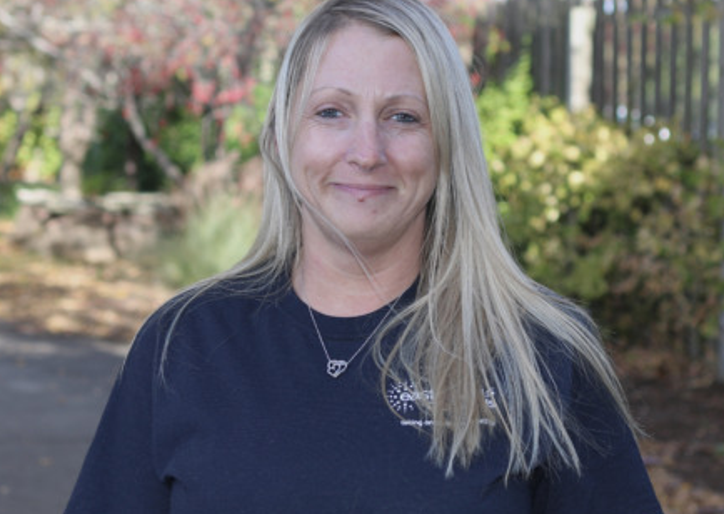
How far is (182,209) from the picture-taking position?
41.4ft

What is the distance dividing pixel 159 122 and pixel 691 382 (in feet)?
35.9

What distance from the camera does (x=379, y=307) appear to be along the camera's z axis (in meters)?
1.96

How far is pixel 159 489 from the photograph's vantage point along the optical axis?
1.86m

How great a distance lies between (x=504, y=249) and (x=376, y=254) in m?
0.21

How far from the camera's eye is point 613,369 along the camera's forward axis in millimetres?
1868

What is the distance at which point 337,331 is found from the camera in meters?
1.92

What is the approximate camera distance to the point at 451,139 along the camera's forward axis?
1.92 metres

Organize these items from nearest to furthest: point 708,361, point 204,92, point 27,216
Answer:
point 708,361 → point 204,92 → point 27,216

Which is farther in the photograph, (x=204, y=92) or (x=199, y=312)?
(x=204, y=92)

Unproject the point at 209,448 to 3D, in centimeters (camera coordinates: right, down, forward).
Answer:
(-23, 28, 181)

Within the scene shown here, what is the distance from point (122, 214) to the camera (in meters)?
14.6

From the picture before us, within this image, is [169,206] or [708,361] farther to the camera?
[169,206]

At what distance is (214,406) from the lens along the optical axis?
1836 mm

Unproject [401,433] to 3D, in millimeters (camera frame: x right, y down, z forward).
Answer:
(58, 258, 1788)

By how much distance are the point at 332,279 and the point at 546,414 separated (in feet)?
1.42

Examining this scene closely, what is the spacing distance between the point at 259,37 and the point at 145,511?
28.2ft

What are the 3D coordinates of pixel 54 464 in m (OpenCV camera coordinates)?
(-1.48, 1.00, 5.90)

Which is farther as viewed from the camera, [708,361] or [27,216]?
[27,216]

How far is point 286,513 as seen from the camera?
1.74 m

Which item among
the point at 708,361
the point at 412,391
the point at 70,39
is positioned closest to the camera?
the point at 412,391

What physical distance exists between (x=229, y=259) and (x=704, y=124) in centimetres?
408

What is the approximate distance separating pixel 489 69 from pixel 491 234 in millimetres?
8073
